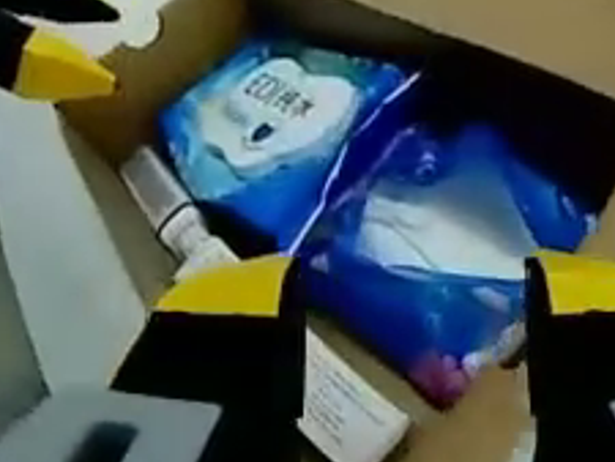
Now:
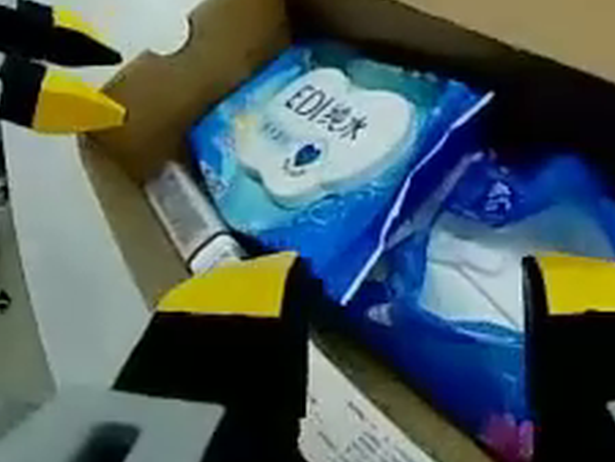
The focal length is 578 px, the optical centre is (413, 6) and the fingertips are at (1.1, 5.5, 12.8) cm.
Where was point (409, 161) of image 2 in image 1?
[347, 133]
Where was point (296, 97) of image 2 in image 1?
[254, 84]
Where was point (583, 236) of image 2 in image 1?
[494, 193]
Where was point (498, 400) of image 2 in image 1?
[424, 334]
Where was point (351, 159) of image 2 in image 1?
[300, 134]
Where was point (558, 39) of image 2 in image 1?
[474, 26]
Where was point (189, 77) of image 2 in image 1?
[159, 68]
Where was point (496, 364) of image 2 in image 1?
[422, 302]
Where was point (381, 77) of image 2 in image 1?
[328, 64]
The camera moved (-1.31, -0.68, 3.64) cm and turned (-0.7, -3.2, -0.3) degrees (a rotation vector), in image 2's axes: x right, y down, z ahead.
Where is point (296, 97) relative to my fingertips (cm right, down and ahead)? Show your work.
Match in image 1: (254, 84)
Lens distortion: small
With the camera's turn undone = (254, 84) rotated by (0.7, 3.2, 0.3) degrees = (288, 75)
Disparity in y = 75 - 97 = -22 px
Pixels from centre = 75 - 6 = 69 px
Depth = (focal length · move down - pixels from centre · move ahead) / disparity = (578 · (-0.68) - 69 · 3.64) / (-22) = (-393.04 - 251.16) / (-22) = -644.2 / (-22) = 29.3 cm
Right of the camera = (x - centre x) · depth / focal length = (296 - 413) · 29.3 / 578 = -5.9 cm
Down from the camera = (y - centre y) · depth / focal length = (97 - 6) · 29.3 / 578 = 4.6 cm
From the fingertips = (right, down, depth) - fingertips = (-5.9, 4.6, 29.3) - (1.1, 5.5, 12.8) = (-7.0, -0.9, 16.5) cm
Would closing now pinch that exact spot? no
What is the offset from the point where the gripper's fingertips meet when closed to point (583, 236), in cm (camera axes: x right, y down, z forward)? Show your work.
Match in image 1: (494, 193)
Lens distortion: too large to triangulate
Depth by eye ≈ 16.6 cm
Right of the camera ≈ 5.4 cm
Down from the camera ≈ 7.2 cm
From the fingertips = (right, down, depth) - fingertips = (5.4, 7.2, 16.6) - (1.1, 5.5, 12.8) = (4.3, 1.7, 3.8) cm
Would closing now pinch that exact spot? no
